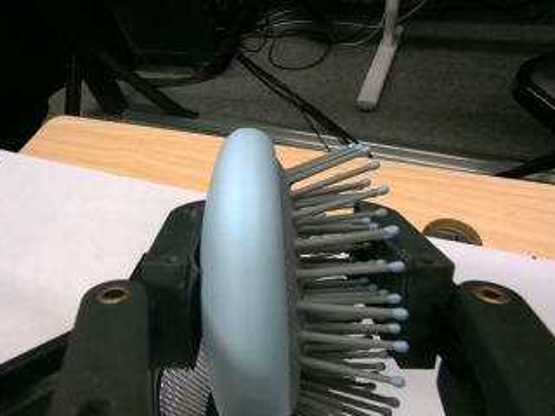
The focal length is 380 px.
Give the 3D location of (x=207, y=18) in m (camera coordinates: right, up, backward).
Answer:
(-0.273, 0.733, -1.430)

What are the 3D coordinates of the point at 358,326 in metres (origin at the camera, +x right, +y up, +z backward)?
(0.017, -0.026, -0.083)

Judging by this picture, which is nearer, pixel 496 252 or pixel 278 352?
pixel 278 352

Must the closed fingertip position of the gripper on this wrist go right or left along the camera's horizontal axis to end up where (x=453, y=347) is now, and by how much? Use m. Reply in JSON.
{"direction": "right", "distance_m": 0.033}

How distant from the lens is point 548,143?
3.906 feet

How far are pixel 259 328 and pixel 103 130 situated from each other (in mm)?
515

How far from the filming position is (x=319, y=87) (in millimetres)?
1473

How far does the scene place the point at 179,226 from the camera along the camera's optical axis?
8.8 centimetres

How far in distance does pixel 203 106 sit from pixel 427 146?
33.52 inches

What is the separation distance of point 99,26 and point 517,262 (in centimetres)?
148.6

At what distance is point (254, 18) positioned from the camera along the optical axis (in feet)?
5.752

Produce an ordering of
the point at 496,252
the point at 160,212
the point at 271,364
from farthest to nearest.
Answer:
the point at 160,212
the point at 496,252
the point at 271,364

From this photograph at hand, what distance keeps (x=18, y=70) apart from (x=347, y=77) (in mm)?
1184

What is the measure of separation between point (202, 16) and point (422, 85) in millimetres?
855

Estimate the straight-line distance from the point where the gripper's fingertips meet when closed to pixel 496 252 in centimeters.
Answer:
26.4

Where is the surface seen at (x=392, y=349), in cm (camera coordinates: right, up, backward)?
(2.3, -2.9, -7.9)

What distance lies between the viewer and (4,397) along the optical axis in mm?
58

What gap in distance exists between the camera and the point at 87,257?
1.170 feet

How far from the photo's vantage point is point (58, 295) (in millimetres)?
335

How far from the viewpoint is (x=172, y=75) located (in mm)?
1637

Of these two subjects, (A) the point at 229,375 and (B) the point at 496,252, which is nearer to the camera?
(A) the point at 229,375

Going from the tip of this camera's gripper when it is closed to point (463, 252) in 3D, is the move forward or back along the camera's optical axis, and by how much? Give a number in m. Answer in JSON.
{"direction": "forward", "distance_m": 0.201}

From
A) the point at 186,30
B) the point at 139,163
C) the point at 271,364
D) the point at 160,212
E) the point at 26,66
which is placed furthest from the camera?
the point at 186,30

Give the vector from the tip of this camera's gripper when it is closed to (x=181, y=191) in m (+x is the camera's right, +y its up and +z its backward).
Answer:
(-0.103, 0.024, -0.281)

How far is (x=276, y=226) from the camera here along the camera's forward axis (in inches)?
2.96

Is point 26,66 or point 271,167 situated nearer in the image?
point 271,167

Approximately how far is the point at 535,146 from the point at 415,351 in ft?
4.438
